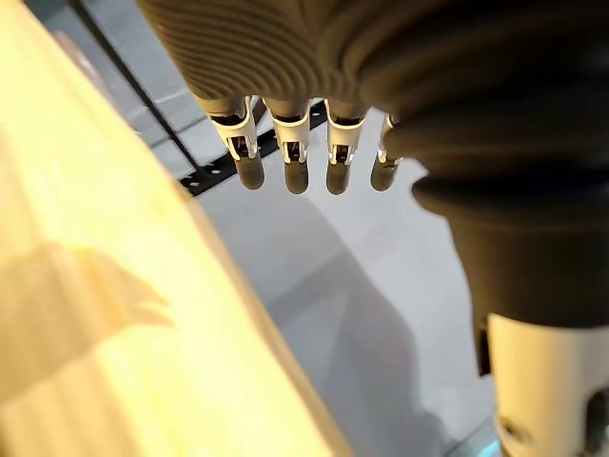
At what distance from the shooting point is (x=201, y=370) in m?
0.159

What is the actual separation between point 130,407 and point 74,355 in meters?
0.027

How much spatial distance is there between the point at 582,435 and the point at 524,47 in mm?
66

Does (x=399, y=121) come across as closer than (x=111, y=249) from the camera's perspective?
Yes

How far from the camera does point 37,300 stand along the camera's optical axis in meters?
0.101

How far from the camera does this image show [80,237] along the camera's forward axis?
0.428 ft

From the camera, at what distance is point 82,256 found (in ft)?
0.409

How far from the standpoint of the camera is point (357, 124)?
11.1 cm

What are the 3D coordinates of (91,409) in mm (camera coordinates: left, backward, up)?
(73, -93, -57)

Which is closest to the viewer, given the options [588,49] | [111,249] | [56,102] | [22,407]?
[588,49]

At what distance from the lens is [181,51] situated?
2.46 inches

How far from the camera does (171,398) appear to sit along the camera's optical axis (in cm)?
12.4

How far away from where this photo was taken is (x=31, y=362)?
92 millimetres

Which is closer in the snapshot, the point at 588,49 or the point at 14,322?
the point at 588,49

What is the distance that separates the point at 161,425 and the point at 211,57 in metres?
0.127

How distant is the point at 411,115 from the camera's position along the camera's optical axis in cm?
5.7

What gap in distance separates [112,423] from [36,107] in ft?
0.575

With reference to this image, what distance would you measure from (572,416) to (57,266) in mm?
161

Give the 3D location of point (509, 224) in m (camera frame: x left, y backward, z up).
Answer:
(-0.032, -0.046, 0.002)

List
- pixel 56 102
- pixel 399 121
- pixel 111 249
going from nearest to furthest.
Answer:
pixel 399 121
pixel 111 249
pixel 56 102

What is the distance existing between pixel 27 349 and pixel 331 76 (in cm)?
12.7

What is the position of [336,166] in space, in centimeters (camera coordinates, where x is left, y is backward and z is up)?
(-1.2, -14.2, 3.6)

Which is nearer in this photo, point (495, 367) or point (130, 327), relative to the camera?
point (495, 367)
